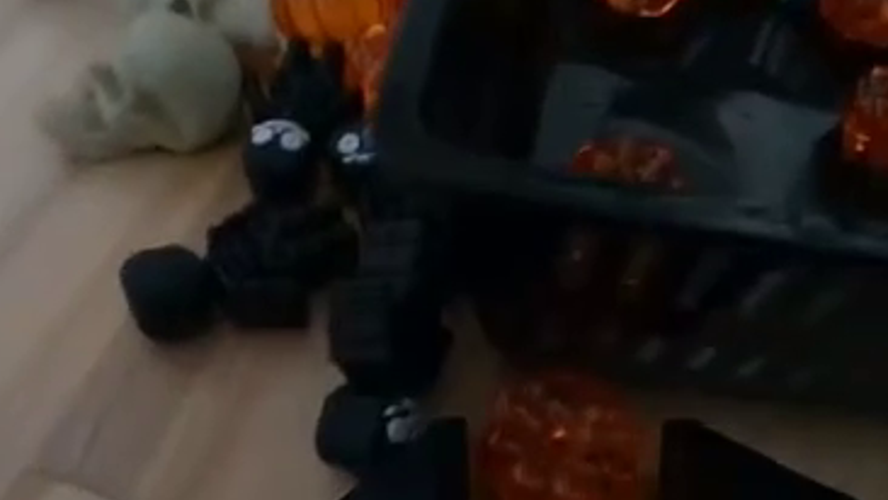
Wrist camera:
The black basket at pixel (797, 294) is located 4 cm from the end effector's fingertips.
